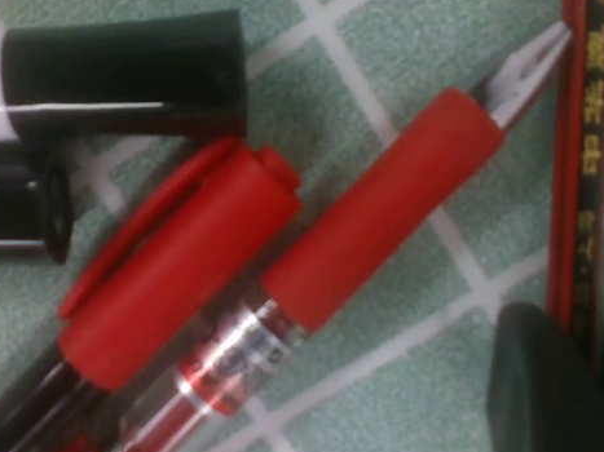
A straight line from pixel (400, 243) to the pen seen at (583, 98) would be three centimetres long.
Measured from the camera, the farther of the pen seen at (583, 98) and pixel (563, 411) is the pen seen at (583, 98).
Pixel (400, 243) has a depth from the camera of eleven centimetres.
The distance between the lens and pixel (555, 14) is twelve centimetres.
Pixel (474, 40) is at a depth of twelve centimetres.
